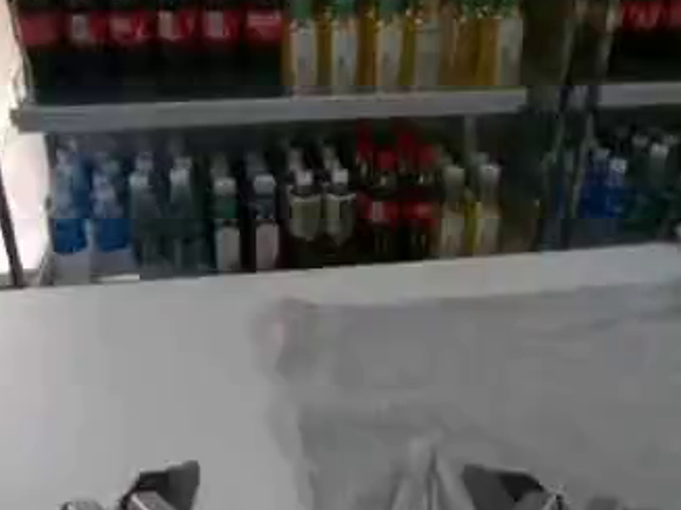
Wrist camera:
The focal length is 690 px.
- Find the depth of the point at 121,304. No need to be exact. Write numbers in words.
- forty-five centimetres
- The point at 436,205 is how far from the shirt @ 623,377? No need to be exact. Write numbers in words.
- ninety-five centimetres
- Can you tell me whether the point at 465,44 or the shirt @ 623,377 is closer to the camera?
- the shirt @ 623,377
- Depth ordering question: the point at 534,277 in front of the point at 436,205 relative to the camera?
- yes
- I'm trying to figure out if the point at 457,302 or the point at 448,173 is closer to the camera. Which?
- the point at 457,302
